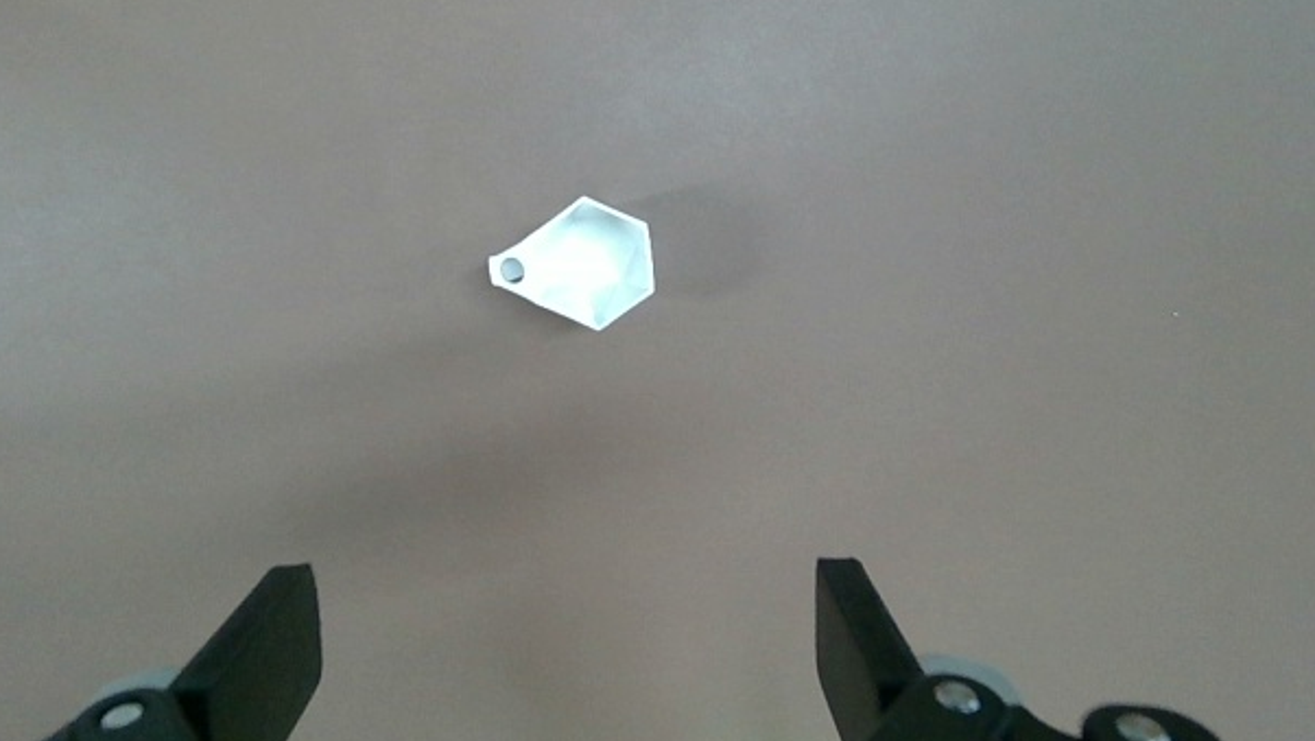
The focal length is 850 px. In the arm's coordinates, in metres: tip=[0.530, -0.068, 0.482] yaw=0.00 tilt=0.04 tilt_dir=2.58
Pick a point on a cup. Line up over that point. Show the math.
Cup: pixel (588, 265)
Going straight down, the gripper lands at: (621, 297)
Gap right in the picture: about -0.023 m
Gap up in the picture: about 0.021 m
Picture right, in the arm's axes = (cos(yaw), sin(yaw)) = (cos(0.00), sin(0.00)) = (1.000, 0.000)
Picture up, in the arm's axes = (-sin(yaw), cos(yaw)) = (0.000, 1.000)
Move = gap right * picture right + gap up * picture up = -0.023 * (1.000, 0.000) + 0.021 * (0.000, 1.000) = (-0.023, 0.021) m
New position = tip + move = (0.530, -0.068) + (-0.023, 0.021) = (0.507, -0.047) m
Length of the move = sqrt((-0.023)^2 + 0.021^2) = 0.031 m
Lined up before moving (within 0.02 m)? 0.031 >= 0.02, so no
